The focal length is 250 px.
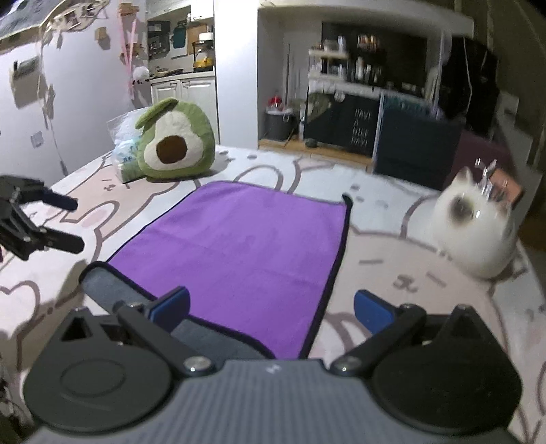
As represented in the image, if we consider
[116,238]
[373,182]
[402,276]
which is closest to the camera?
[402,276]

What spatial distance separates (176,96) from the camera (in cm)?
229.6

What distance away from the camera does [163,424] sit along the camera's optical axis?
3.5 cm

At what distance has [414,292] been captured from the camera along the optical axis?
0.29 meters

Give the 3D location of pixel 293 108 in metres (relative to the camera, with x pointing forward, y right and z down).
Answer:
(2.229, 0.193, -1.182)

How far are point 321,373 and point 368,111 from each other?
2.11 m

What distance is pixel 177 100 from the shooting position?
1.609ft

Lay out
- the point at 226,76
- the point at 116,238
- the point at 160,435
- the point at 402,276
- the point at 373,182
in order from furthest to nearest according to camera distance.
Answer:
the point at 226,76 > the point at 373,182 > the point at 116,238 > the point at 402,276 > the point at 160,435

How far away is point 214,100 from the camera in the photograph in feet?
7.17

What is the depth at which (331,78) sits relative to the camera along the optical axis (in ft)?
5.72

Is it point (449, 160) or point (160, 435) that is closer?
point (160, 435)

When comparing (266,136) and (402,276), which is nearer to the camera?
(402,276)

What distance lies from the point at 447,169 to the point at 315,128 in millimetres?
1331

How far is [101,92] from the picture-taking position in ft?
2.71

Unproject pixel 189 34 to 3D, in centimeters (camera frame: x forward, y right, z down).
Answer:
(221.6, -99.2, -234.0)

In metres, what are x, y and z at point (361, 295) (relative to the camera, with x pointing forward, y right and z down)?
(0.123, 0.046, 0.033)

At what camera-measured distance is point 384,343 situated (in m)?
0.06

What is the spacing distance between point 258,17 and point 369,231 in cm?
213.9

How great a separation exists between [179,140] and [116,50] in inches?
35.17

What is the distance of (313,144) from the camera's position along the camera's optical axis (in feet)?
6.93

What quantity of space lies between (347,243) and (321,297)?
0.11 metres

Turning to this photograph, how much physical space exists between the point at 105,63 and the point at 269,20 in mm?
1609

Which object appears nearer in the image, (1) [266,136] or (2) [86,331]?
(2) [86,331]
